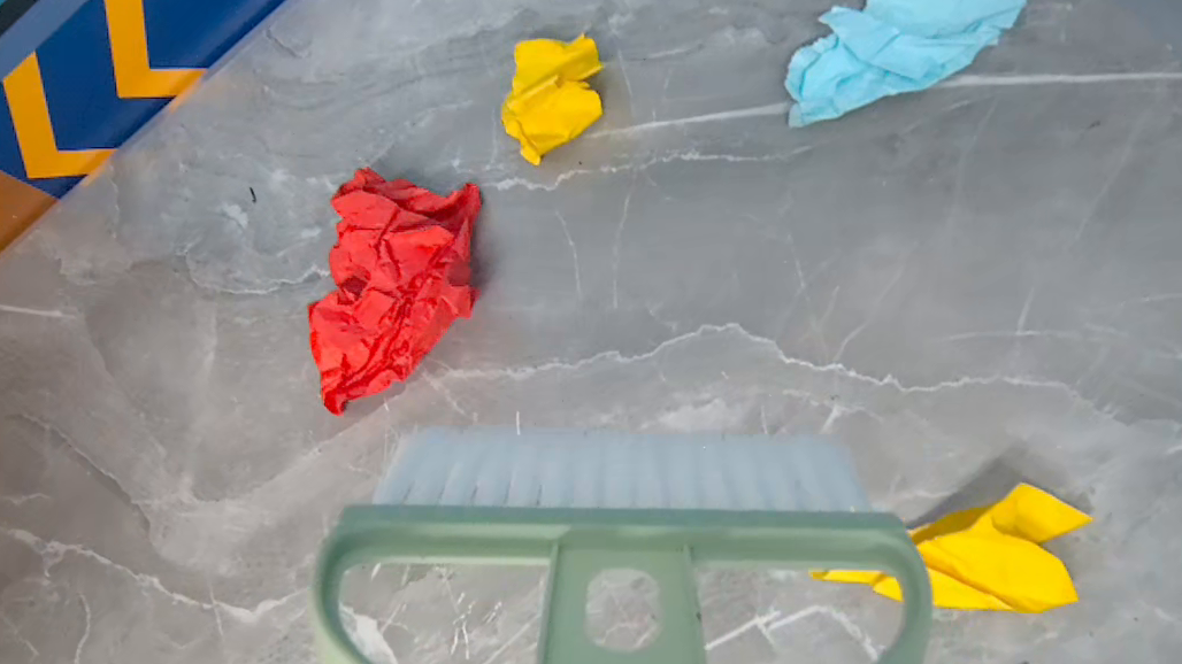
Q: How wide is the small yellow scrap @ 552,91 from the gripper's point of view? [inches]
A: ~1.8 in.
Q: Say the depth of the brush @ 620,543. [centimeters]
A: ~11.6 cm.
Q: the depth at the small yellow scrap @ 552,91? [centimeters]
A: ~34.5 cm.
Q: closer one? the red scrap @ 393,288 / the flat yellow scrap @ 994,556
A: The flat yellow scrap.
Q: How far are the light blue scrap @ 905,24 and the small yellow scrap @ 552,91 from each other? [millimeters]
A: ~149 mm.
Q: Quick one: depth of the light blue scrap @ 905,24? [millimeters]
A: ~306 mm.
